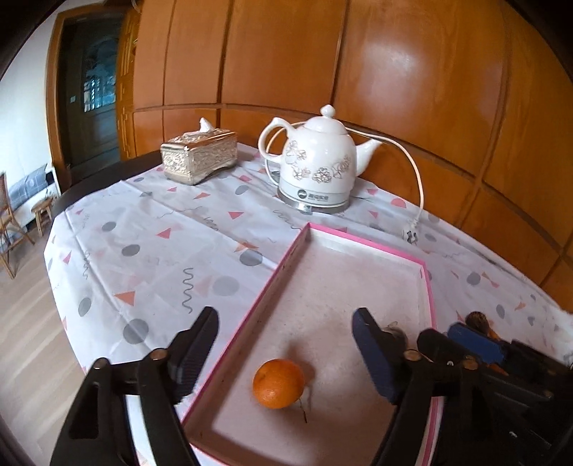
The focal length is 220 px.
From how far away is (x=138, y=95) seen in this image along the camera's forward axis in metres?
0.759

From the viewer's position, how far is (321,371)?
17.8 centimetres

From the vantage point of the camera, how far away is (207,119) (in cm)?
63.6

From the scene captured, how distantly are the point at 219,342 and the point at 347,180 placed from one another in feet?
1.107

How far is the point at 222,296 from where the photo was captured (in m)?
0.238

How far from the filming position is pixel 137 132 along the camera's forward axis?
91.2 cm

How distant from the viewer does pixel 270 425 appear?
0.135 m

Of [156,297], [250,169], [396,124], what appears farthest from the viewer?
[250,169]

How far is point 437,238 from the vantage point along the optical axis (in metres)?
0.398

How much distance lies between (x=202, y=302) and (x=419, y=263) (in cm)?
29.3

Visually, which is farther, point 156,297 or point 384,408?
point 156,297

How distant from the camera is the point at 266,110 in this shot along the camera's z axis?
20.99 inches

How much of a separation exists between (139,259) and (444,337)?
13.63 inches

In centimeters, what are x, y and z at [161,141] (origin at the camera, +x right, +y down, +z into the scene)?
(-58.0, -51.0, 82.8)

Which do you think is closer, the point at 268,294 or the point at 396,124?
the point at 268,294

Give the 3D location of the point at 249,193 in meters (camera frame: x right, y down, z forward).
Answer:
(-0.069, -0.111, 0.422)

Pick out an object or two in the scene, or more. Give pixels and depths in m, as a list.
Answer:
- orange (278, 384): 0.138 m
- white electric kettle (317, 161): 0.350 m
- pink-rimmed tray (290, 251): 0.269 m
- silver tissue box (199, 155): 0.427 m

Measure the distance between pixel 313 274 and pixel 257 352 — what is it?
12.6cm
